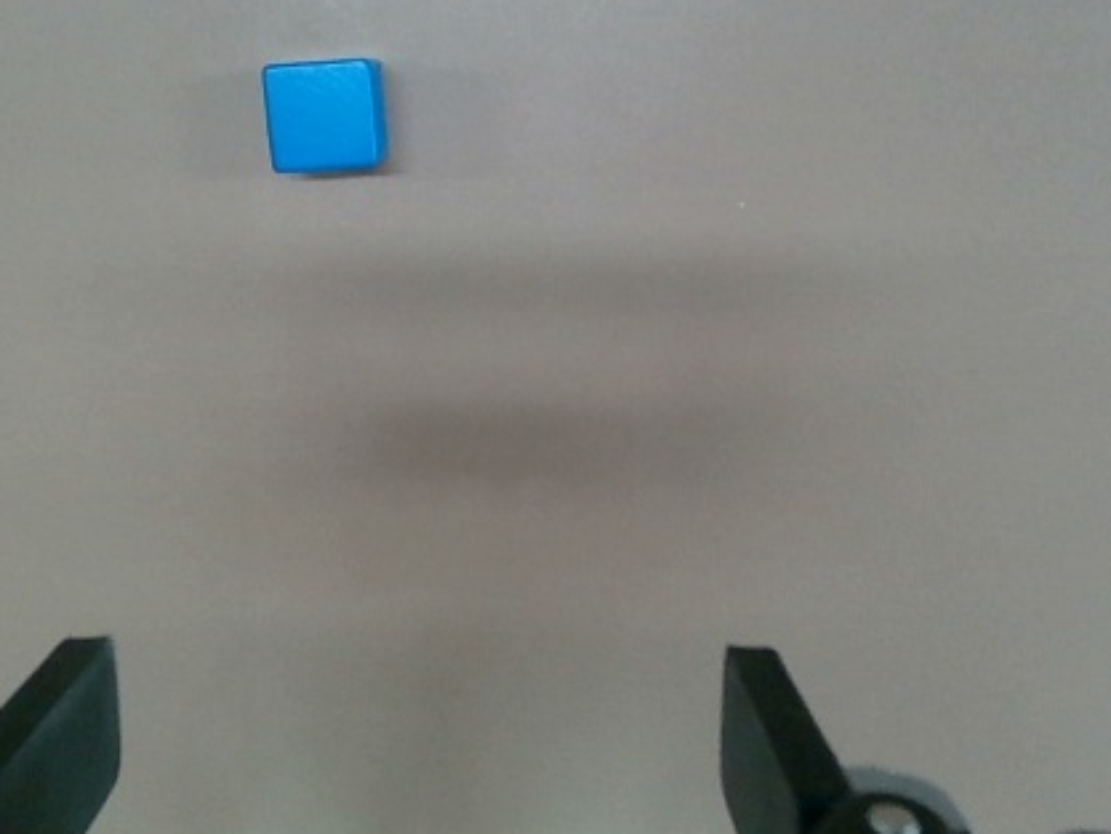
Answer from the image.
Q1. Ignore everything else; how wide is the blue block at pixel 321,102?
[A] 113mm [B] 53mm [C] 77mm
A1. [B] 53mm

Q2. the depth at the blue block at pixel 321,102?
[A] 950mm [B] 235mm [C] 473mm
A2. [C] 473mm

